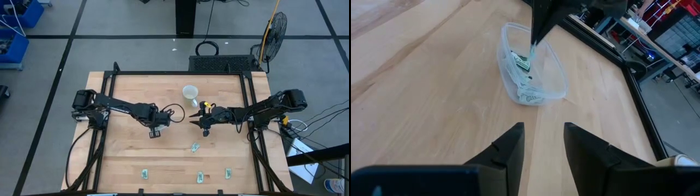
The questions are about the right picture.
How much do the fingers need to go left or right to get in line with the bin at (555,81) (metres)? 0.046 right
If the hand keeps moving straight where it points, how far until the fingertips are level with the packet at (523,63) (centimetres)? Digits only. 21.5
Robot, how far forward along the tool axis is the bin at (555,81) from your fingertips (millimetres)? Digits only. 240
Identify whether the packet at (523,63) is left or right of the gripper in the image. left
